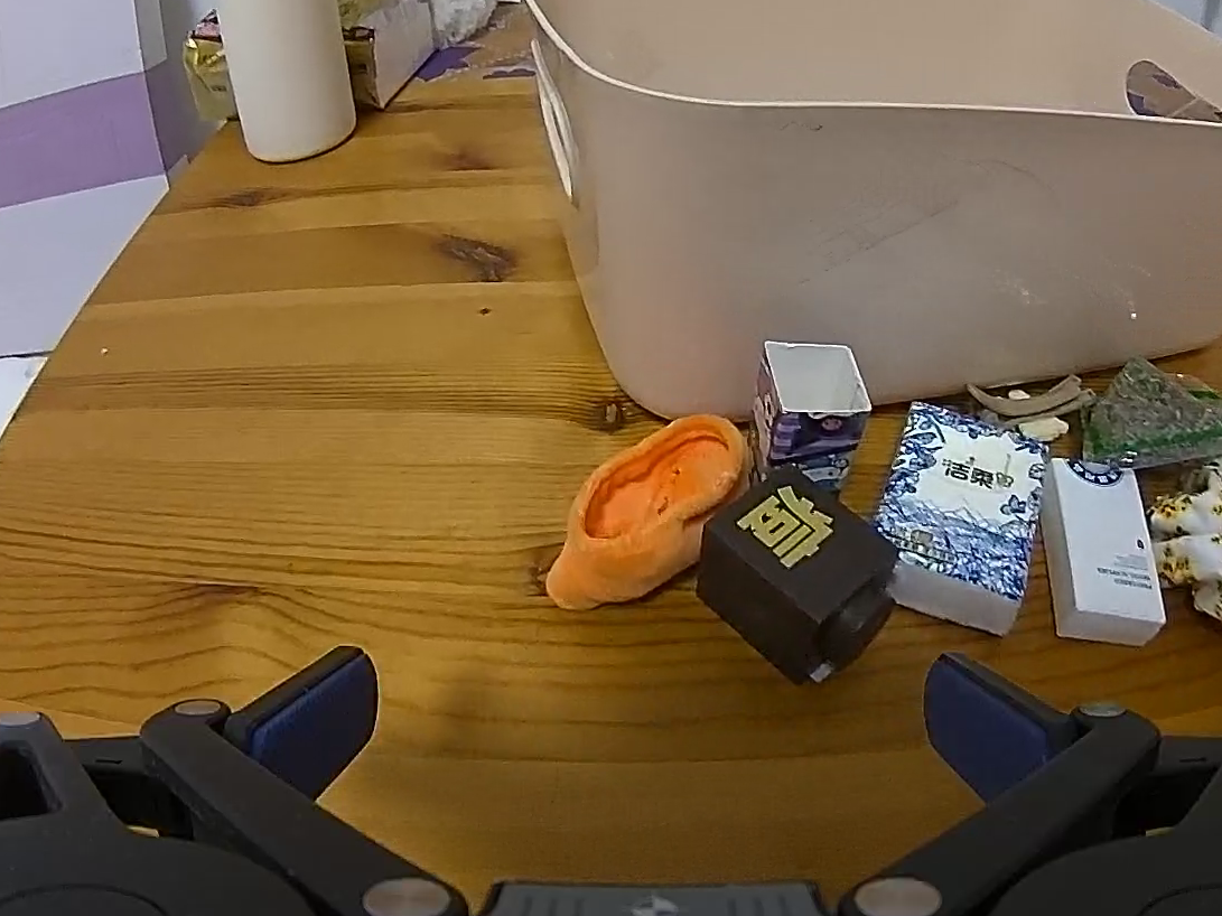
which way does the small black box @ (793, 567) move in the image to get to the beige plastic tub @ (886, 147), up or down? Answer in JSON. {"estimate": "up"}
With fingers that open to 3 inches, is the small black box @ (793, 567) too wide for the gripper to close around it? Answer in JSON. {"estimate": false}
